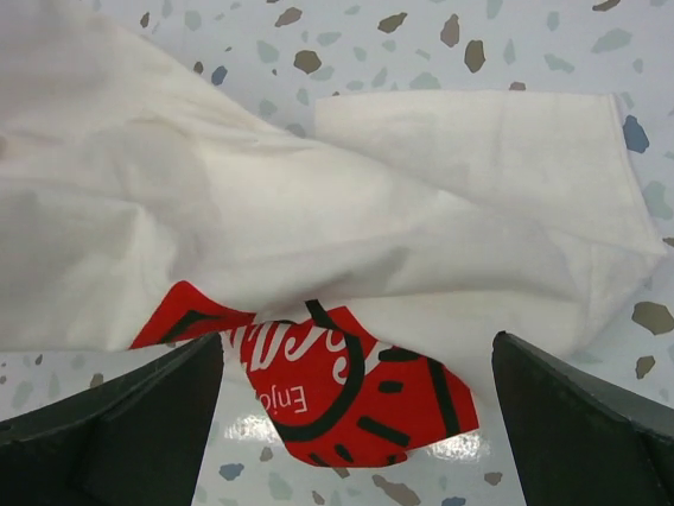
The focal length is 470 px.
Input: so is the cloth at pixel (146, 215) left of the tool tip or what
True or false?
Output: True
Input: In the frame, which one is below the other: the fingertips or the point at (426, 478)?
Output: The point at (426, 478).
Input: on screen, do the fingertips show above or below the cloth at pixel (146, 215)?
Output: Below.
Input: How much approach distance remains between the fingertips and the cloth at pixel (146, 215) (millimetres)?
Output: Approximately 92 millimetres.
